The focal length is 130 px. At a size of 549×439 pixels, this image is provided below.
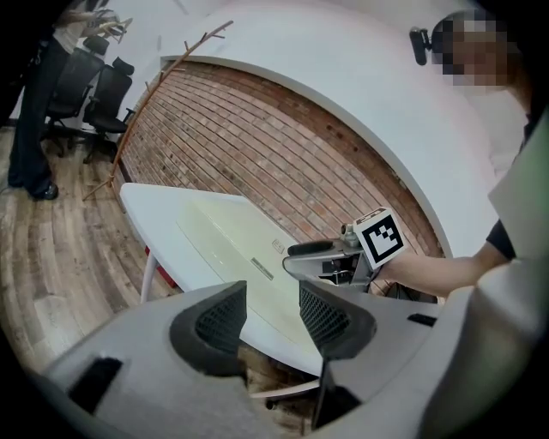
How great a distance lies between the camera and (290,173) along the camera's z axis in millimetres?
683

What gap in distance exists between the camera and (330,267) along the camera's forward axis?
18.5cm

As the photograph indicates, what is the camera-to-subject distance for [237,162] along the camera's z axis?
72.2 cm

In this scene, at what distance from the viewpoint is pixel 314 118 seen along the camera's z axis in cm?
62.7

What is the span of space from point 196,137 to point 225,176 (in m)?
0.40

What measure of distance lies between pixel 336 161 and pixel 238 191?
0.58 meters

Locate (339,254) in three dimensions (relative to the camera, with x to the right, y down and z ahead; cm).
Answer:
(9.8, 5.5, 17.8)

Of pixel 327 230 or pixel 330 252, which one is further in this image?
pixel 327 230

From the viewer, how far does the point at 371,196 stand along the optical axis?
622mm

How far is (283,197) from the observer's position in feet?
2.30

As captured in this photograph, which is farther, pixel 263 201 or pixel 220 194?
pixel 263 201

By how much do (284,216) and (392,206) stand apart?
65.1 centimetres

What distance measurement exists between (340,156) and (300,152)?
221mm

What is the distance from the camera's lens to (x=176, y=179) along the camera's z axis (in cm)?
80.7

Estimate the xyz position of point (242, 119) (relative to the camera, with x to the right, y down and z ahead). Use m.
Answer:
(-0.196, -0.620, 0.692)

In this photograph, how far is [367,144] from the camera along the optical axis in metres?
0.59

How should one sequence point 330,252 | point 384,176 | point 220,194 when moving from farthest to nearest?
point 384,176 → point 220,194 → point 330,252
